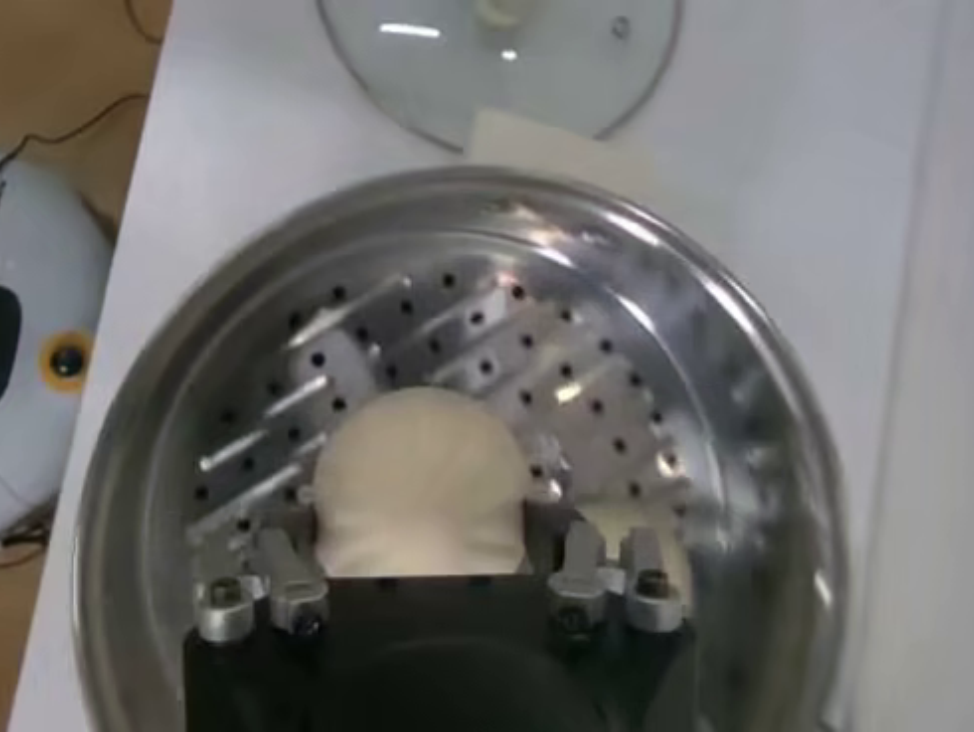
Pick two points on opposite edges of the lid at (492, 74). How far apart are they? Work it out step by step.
Physical size ≈ 23.7 cm
Edges: (352, 74), (660, 74)
Size in pixels = 660 - 352 = 308 px
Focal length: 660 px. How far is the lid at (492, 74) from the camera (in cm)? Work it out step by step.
Depth = focal length · physical size / size in pixels = 660 · 23.7 / 308 = 50.8 cm
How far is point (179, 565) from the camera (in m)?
0.298
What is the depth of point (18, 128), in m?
1.203
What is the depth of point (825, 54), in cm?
52.5
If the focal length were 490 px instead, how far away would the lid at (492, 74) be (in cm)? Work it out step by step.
Depth = focal length · physical size / size in pixels = 490 · 23.7 / 308 = 37.7 cm
